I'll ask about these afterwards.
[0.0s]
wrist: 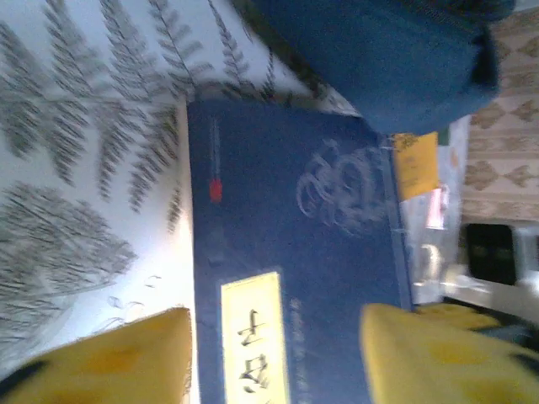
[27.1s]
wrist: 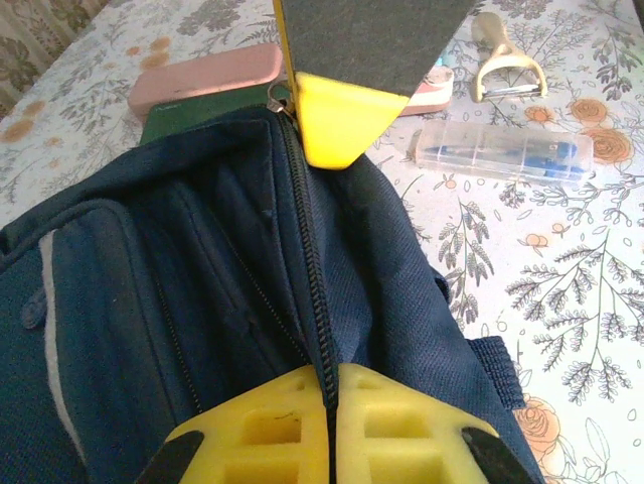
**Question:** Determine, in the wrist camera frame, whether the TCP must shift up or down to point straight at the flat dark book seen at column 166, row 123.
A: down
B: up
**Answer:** B: up

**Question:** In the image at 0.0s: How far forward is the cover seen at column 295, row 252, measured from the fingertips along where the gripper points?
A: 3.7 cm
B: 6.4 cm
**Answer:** B: 6.4 cm

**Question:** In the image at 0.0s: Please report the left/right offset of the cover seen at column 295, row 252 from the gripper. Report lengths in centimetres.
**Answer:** right: 0.9 cm

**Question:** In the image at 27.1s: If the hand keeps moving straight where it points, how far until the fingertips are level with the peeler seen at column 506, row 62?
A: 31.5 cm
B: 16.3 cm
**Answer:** A: 31.5 cm

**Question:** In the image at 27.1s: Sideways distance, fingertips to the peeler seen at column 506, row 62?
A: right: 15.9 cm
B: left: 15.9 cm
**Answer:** A: right: 15.9 cm

